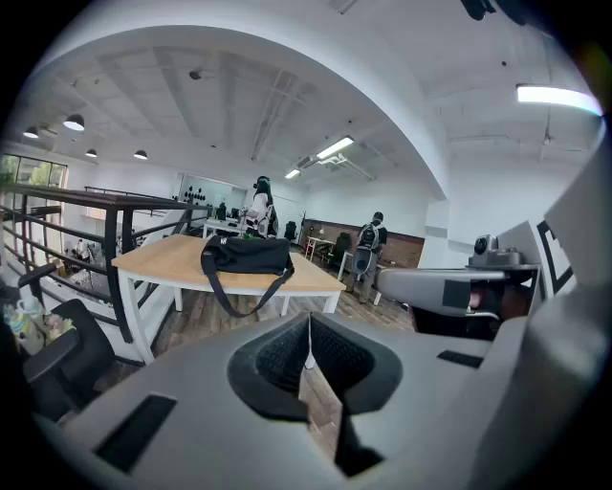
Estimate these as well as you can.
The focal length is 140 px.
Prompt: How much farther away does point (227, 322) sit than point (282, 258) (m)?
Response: 0.37

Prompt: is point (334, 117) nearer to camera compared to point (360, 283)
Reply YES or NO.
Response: YES

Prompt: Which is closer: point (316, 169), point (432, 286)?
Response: point (432, 286)

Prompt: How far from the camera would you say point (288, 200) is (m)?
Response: 6.52

